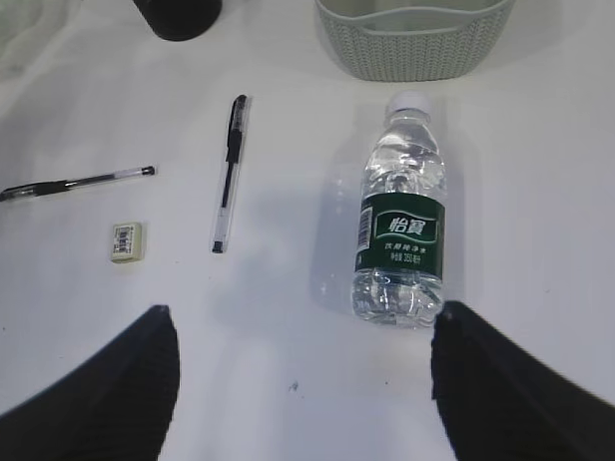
Q1. Distance from camera to the bottle at (x=403, y=229): does it exceed 0.2 meters? Yes or no?
A1. yes

Q2. Distance from camera to the spot at (x=38, y=344): does it exceed 0.22 meters? Yes or no?
A2. yes

Q3. Distance from camera to the spot at (x=518, y=31): does it exceed 0.2 meters? Yes or no?
A3. yes

Q4. Distance from camera to the spot at (x=473, y=300): does it exceed 0.2 meters? Yes or no?
A4. yes

Q5. Distance from camera to the spot at (x=225, y=269): does it exceed 0.9 meters? Yes or no?
A5. no

